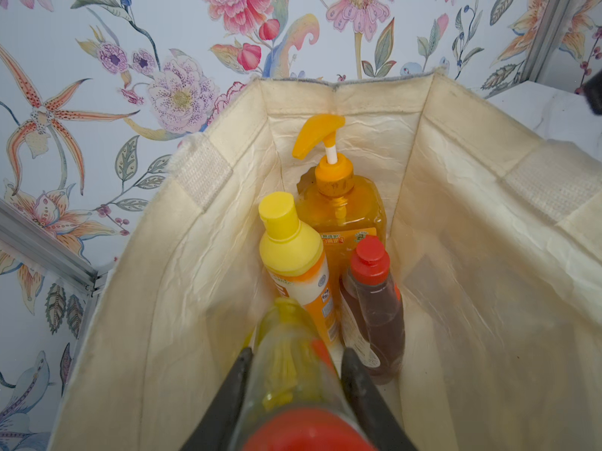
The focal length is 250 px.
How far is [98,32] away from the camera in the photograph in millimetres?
345

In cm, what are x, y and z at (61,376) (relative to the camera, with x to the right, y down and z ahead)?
(-41.2, 24.3, 43.8)

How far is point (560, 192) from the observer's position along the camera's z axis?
139mm

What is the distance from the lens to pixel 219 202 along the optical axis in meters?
0.173

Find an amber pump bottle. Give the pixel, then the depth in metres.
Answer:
(345, 211), 0.236 metres

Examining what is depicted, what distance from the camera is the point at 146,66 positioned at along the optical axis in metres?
0.388

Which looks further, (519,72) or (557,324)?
(519,72)

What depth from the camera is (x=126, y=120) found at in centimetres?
41.9

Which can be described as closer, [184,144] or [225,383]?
[225,383]

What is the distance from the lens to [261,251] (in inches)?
8.30

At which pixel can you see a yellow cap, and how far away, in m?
[278, 214], 0.181 m

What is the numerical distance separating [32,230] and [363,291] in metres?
0.589

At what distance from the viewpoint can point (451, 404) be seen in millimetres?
244

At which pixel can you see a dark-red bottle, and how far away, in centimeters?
(376,305), 20.2 centimeters

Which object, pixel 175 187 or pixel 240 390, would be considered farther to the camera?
pixel 175 187

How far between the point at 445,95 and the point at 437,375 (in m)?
0.246

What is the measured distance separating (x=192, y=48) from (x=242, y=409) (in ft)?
1.568

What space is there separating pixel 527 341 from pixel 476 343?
0.051 metres

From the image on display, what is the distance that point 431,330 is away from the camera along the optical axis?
285 millimetres

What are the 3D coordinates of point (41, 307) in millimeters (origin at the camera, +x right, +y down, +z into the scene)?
(-460, 136, 449)
